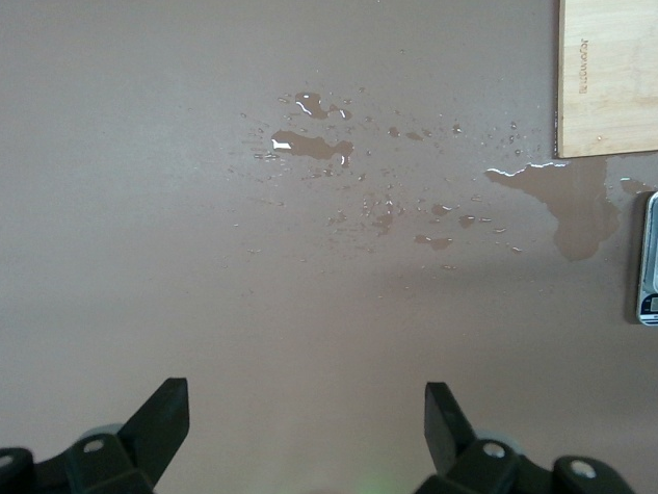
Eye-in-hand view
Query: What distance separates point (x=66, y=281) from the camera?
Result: 0.623 m
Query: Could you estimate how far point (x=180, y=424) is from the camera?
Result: 0.144 m
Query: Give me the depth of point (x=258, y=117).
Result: 0.575 m
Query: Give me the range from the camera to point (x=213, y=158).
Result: 0.586 m
